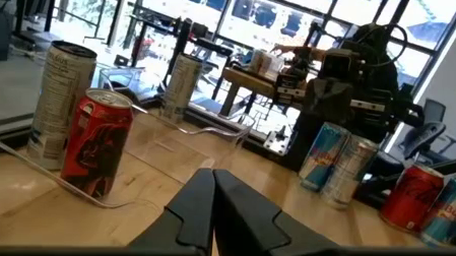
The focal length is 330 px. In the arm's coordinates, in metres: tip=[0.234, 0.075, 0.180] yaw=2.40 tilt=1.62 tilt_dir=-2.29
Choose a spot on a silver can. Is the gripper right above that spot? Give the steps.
Silver can: pixel (70, 64)
Where the gripper would land: below the picture
Offset right in the picture ≈ -0.134 m
Offset up in the picture ≈ 0.278 m
Picture right, in the arm's axes = (cos(yaw), sin(yaw)) = (cos(2.40), sin(2.40)) = (-0.737, 0.675)
Picture up, in the arm's axes = (-sin(yaw), cos(yaw)) = (-0.675, -0.737)
Move = offset right * picture right + offset up * picture up = -0.134 * (-0.737, 0.675) + 0.278 * (-0.675, -0.737) = (-0.089, -0.295) m
New position = tip + move = (0.234, 0.075) + (-0.089, -0.295) = (0.145, -0.220) m
Length of the move = sqrt((-0.089)^2 + (-0.295)^2) = 0.308 m
Lined up (within 0.02 m)? 0.308 >= 0.02, so no
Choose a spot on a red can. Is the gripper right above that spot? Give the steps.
Red can: pixel (102, 123)
Where the gripper would land: below the picture
Offset right in the picture ≈ -0.078 m
Offset up in the picture ≈ 0.249 m
Picture right, in the arm's axes = (cos(yaw), sin(yaw)) = (cos(2.40), sin(2.40)) = (-0.737, 0.675)
Picture up, in the arm's axes = (-sin(yaw), cos(yaw)) = (-0.675, -0.737)
Move = offset right * picture right + offset up * picture up = -0.078 * (-0.737, 0.675) + 0.249 * (-0.675, -0.737) = (-0.111, -0.236) m
New position = tip + move = (0.234, 0.075) + (-0.111, -0.236) = (0.123, -0.161) m
Length of the move = sqrt((-0.111)^2 + (-0.236)^2) = 0.261 m
Lined up (within 0.02 m)? 0.261 >= 0.02, so no
